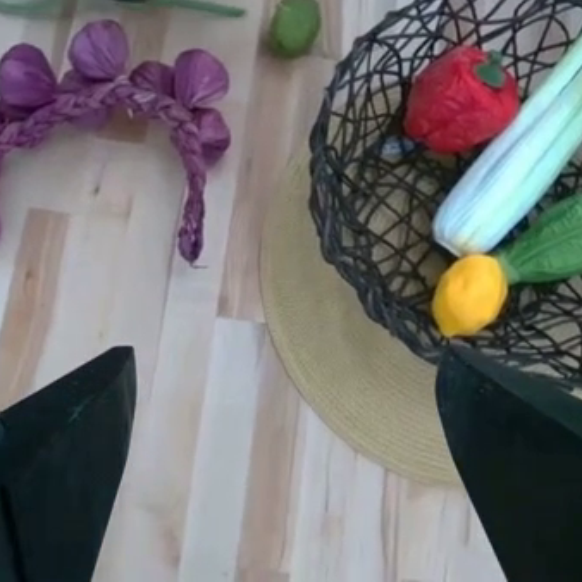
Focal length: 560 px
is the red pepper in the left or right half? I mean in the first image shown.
right

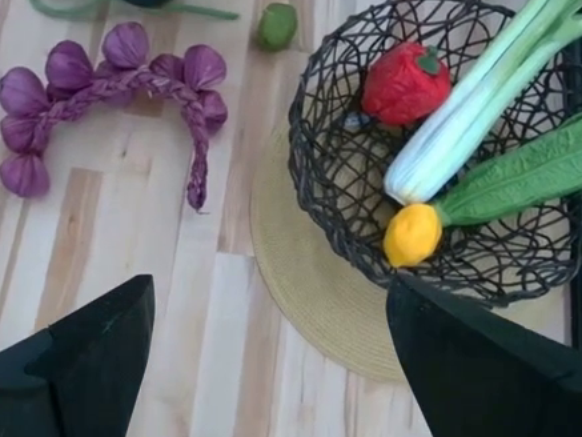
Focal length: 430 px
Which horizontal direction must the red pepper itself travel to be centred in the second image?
left

